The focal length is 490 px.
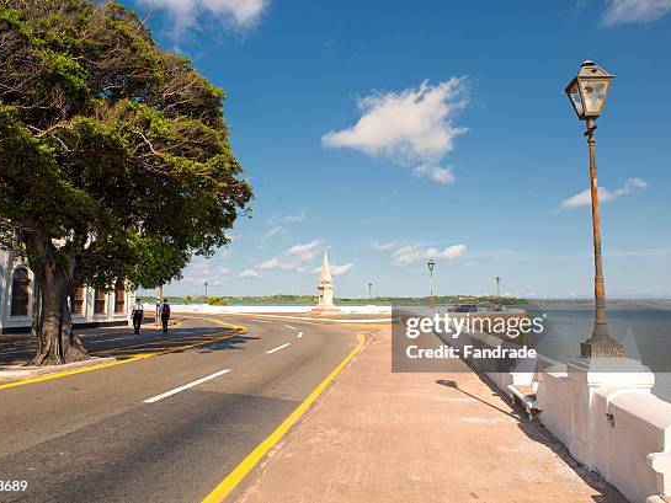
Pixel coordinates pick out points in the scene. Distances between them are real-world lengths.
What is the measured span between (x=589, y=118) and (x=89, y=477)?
7697mm

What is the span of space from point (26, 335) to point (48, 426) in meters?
22.6

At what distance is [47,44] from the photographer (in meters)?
11.6

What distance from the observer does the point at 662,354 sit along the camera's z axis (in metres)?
45.3

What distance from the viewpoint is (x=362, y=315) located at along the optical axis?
53.0 m

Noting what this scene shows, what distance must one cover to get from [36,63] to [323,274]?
4569 centimetres

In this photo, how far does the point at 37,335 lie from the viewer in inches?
1020

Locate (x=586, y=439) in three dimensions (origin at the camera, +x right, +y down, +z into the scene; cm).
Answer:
(289, 217, 568)

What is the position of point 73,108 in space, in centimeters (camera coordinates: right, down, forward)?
(-712, -387, 1303)

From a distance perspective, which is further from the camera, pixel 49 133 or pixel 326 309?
pixel 326 309

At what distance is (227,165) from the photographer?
592 inches

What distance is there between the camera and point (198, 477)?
17.4 feet

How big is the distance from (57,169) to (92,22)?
14.6 ft

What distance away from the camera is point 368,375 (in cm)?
1318

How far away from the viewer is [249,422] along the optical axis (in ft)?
25.9

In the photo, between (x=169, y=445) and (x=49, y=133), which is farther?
(x=49, y=133)

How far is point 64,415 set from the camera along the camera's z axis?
8.07 metres

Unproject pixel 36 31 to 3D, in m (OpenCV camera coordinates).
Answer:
(-7.18, -5.28, 11.51)

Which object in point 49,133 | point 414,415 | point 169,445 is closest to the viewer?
point 169,445

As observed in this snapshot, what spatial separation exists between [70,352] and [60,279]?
2240 mm

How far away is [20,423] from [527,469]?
733 cm

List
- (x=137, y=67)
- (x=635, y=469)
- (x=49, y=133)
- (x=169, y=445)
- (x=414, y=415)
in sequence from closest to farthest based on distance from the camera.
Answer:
(x=635, y=469) < (x=169, y=445) < (x=414, y=415) < (x=49, y=133) < (x=137, y=67)
